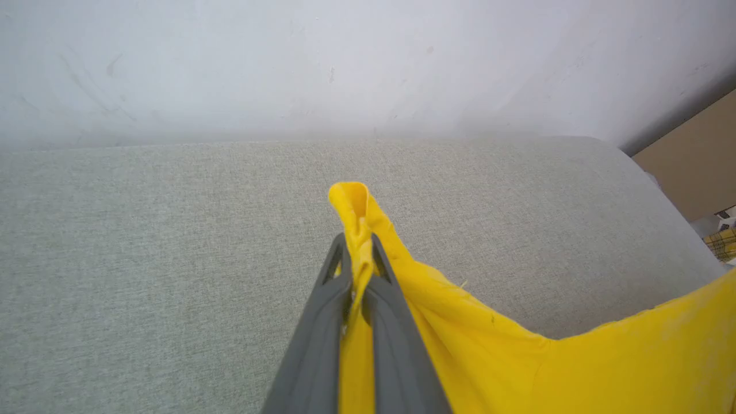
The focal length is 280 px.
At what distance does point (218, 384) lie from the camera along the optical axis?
148 mm

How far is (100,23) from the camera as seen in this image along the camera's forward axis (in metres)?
0.236

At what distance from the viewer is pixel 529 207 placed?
0.307m

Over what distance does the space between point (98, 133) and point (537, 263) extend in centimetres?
49.6

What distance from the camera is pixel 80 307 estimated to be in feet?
0.494

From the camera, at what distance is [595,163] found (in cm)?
42.8

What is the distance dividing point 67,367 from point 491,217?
0.320 metres

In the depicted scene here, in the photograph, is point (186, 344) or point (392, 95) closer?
point (186, 344)

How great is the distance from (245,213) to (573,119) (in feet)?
2.103

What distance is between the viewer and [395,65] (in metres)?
0.355

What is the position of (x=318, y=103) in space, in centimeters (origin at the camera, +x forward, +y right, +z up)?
(37.3, -6.3, 12.6)

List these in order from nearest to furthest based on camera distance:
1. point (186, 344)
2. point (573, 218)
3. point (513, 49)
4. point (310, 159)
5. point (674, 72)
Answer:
point (186, 344) < point (310, 159) < point (573, 218) < point (513, 49) < point (674, 72)

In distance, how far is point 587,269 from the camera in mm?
276

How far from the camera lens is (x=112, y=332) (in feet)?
0.488

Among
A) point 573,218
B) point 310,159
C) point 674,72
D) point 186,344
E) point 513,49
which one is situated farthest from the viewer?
point 674,72

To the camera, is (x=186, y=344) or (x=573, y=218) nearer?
(x=186, y=344)

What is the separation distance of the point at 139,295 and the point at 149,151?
0.383ft

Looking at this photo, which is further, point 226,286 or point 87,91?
point 87,91

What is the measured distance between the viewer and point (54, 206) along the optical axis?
17.7 centimetres

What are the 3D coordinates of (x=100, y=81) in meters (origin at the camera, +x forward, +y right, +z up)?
(0.277, -0.272, 0.120)

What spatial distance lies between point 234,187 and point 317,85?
7.43 inches

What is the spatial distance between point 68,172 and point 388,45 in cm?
31.7

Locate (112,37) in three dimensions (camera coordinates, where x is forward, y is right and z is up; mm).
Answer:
(247, -233, 148)
